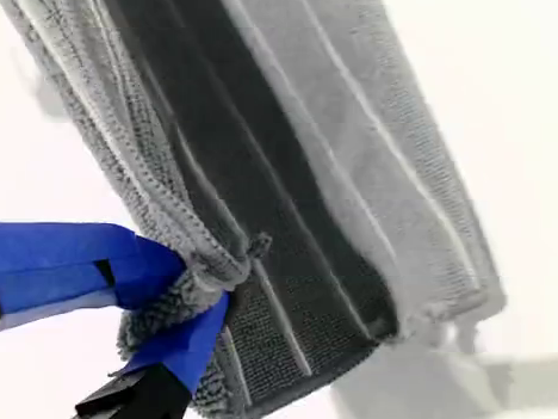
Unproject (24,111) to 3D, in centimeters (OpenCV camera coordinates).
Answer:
(-14.4, -5.5, 30.5)

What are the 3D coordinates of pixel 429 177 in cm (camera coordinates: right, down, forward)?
(5.0, -1.1, 18.1)

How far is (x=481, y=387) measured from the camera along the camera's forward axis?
0.633ft

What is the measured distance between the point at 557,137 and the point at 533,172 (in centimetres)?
1.2

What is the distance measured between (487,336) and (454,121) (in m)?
0.07

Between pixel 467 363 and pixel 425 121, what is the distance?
0.286 feet

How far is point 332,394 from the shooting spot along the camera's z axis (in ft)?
0.73

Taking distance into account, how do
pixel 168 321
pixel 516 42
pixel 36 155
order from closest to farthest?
pixel 168 321
pixel 516 42
pixel 36 155

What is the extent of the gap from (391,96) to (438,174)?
0.100ft

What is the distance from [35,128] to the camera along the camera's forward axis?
0.30m

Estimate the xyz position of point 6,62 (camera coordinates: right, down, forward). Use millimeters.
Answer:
(-156, -84, 308)

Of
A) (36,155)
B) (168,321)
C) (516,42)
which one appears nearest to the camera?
(168,321)

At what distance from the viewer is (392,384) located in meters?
0.21

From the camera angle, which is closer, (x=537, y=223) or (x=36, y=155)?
(x=537, y=223)

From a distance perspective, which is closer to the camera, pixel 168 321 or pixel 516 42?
pixel 168 321

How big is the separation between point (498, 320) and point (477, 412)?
0.04 m

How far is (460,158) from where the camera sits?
185 millimetres

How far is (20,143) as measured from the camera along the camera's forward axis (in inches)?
12.17

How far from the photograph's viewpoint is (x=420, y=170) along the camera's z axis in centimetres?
18.1

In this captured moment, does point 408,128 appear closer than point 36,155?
Yes

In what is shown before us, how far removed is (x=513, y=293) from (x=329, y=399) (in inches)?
3.43

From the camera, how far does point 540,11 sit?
170 millimetres

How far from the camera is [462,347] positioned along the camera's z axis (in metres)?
0.19
